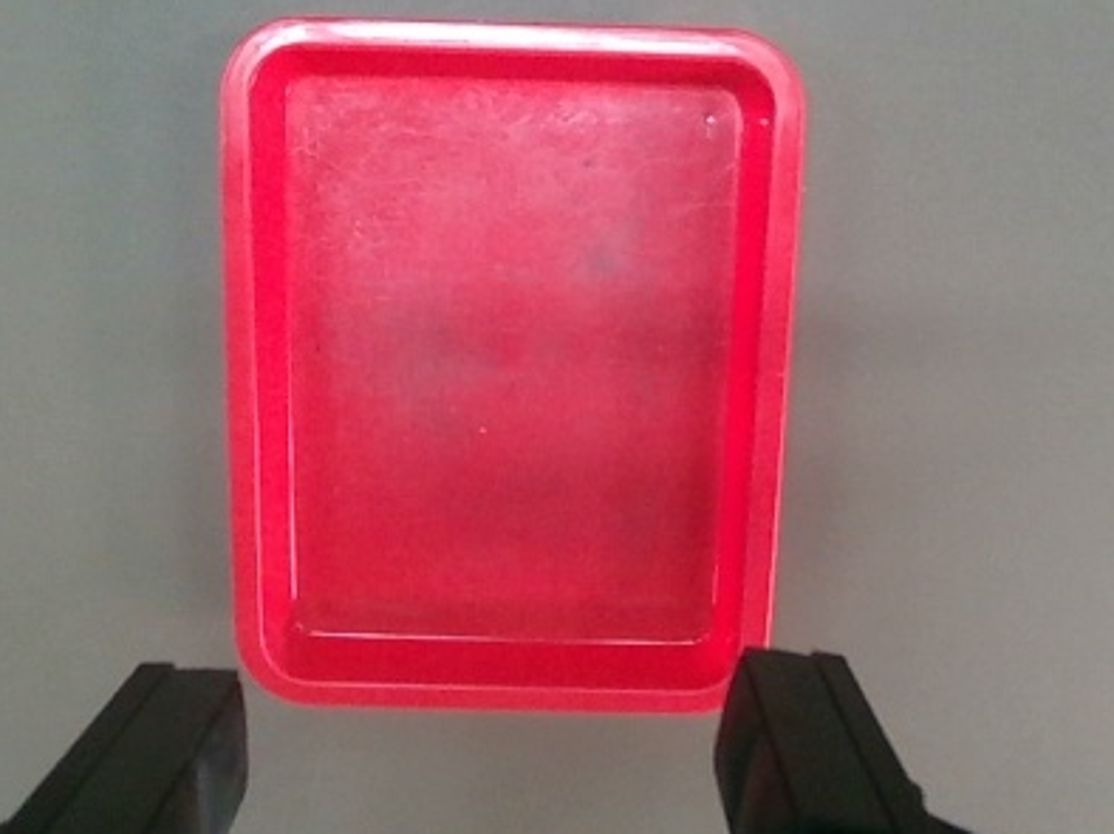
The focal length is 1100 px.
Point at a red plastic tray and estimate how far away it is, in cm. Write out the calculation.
Pixel: (513, 241)
Opposite edges: (496, 704), (513, 26)
Apparent size = √((513 − 496)² + (704 − 26)²) = 678 px
Physical size ≈ 32.8 cm
Depth = focal length × physical size / apparent size = 1100 × 32.8 / 678 = 53.2 cm
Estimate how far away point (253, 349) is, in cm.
51.7
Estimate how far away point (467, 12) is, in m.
0.514
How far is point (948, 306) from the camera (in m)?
0.539
